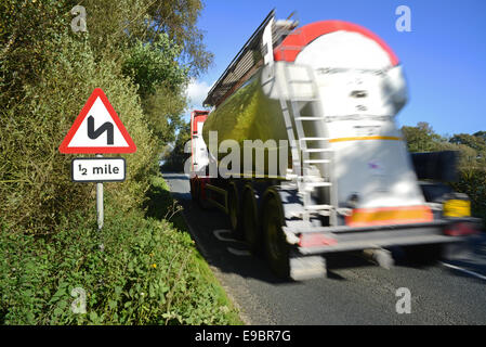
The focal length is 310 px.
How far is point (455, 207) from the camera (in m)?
4.121
